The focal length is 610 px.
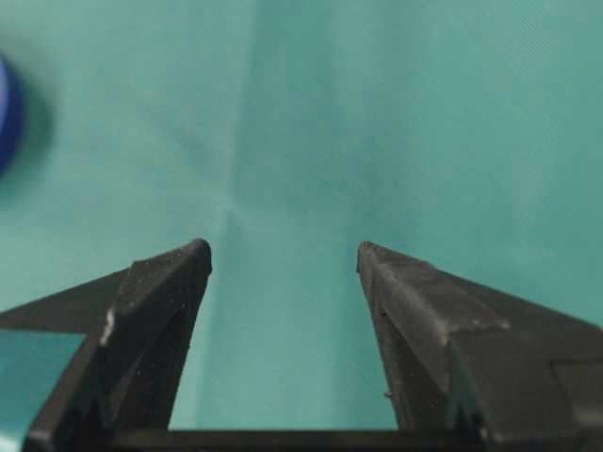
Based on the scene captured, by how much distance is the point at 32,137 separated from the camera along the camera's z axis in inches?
9.38

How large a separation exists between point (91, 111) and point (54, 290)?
7.1 cm

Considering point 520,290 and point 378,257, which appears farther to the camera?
point 520,290

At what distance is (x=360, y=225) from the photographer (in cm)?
23.1

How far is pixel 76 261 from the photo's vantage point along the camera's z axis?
0.751 feet

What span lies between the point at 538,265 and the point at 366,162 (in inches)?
2.94

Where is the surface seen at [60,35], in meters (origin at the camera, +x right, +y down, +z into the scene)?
(-0.095, -0.081, 0.246)

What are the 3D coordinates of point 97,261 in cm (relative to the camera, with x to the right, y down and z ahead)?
(-7.5, 1.0, 22.9)

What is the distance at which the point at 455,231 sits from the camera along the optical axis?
23.1cm

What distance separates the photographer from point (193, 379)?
0.221m

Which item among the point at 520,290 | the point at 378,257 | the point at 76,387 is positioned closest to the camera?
the point at 76,387

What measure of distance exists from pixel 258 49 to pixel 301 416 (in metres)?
0.143

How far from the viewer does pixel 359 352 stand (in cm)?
22.3

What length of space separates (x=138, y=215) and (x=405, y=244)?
0.332 ft

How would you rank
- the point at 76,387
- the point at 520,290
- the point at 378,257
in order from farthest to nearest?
1. the point at 520,290
2. the point at 378,257
3. the point at 76,387

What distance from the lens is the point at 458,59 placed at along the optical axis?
0.243 metres

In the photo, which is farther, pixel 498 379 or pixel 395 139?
pixel 395 139

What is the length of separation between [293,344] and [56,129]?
124 millimetres

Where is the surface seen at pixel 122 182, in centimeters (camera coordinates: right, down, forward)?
(-6.7, -2.0, 23.5)

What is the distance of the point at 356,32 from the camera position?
24.6 centimetres

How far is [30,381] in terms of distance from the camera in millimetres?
78

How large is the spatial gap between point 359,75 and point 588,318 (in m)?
0.126

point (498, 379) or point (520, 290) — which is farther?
point (520, 290)
